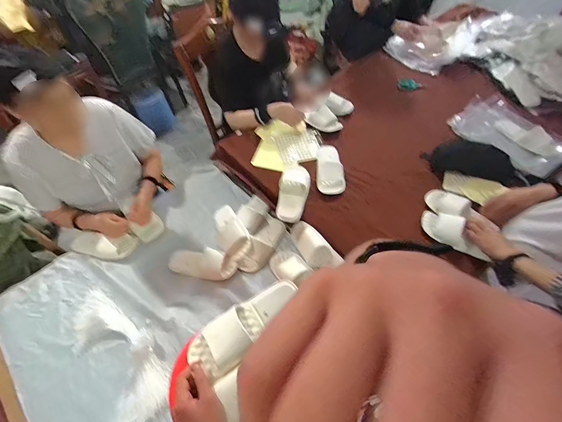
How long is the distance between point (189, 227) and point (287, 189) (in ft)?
1.28

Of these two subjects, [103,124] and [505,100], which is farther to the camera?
[505,100]

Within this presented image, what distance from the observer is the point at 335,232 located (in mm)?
977

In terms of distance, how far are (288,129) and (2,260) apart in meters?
1.30

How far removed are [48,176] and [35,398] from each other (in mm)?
646

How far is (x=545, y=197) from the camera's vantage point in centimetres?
87.4

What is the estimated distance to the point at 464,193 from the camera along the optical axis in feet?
3.36

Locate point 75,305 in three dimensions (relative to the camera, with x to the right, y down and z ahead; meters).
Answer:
(-0.644, 0.295, 0.921)

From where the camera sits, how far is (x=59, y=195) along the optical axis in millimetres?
1011

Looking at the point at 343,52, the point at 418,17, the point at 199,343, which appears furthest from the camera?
the point at 343,52

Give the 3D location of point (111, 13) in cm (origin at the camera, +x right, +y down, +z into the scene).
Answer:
(-96.3, -112.2, 167.0)

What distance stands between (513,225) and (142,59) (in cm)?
224.6

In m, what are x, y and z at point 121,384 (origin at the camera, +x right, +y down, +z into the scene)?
(-0.439, 0.476, 0.805)

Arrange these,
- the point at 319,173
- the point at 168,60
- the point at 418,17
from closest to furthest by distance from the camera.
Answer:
the point at 319,173, the point at 418,17, the point at 168,60

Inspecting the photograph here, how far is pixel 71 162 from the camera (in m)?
0.94

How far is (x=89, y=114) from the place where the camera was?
92.3 centimetres

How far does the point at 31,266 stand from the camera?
127.7cm

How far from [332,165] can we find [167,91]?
5.759 feet

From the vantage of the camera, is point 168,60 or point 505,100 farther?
point 168,60

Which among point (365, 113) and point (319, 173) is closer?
point (319, 173)

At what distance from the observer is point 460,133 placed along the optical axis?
3.895 feet

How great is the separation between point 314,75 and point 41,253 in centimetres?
179.3

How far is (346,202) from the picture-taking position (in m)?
1.00
